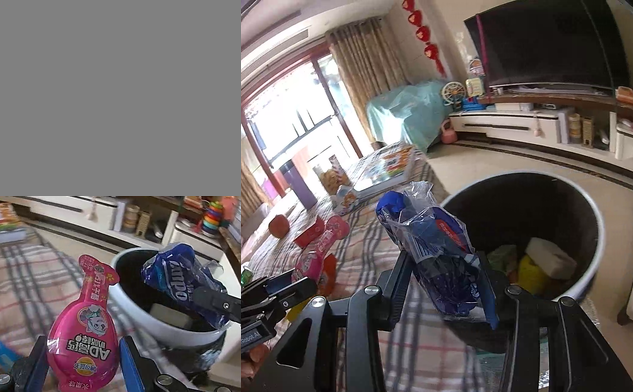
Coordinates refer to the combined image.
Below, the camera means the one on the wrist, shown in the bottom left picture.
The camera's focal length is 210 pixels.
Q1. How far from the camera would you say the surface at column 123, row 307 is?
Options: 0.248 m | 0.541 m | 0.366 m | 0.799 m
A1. 0.248 m

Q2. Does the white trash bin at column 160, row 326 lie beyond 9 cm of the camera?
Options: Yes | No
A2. Yes

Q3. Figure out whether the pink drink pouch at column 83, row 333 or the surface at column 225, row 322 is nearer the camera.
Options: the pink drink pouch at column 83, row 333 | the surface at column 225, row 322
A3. the pink drink pouch at column 83, row 333

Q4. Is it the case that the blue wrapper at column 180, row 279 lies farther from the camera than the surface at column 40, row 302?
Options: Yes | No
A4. No

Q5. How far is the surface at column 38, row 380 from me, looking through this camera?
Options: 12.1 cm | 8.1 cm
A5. 8.1 cm

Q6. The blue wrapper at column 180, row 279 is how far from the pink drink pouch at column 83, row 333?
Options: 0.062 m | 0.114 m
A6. 0.114 m

